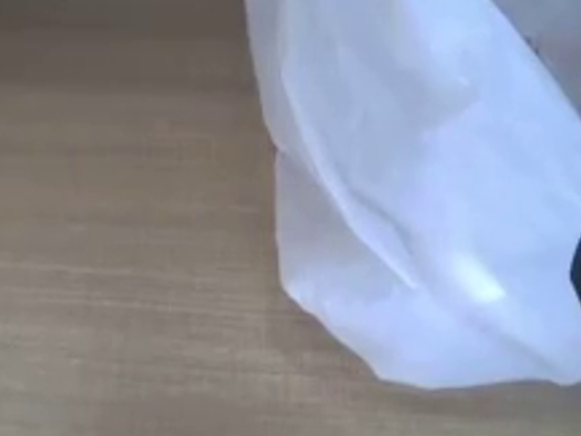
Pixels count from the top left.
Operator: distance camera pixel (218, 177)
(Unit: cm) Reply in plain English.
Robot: Measured from the camera, pixel (218, 177) is 49 cm away.
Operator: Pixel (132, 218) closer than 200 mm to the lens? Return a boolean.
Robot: False
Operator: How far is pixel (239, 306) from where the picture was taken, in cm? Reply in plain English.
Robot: The estimated depth of pixel (239, 306) from the camera is 44 cm.
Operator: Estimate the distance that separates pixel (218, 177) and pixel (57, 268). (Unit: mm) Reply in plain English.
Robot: Going straight from pixel (218, 177) to pixel (57, 268) covers 106 mm.
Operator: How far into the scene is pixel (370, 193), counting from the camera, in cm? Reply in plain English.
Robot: Pixel (370, 193) has a depth from the camera of 41 cm.
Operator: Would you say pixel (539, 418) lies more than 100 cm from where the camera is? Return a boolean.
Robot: False
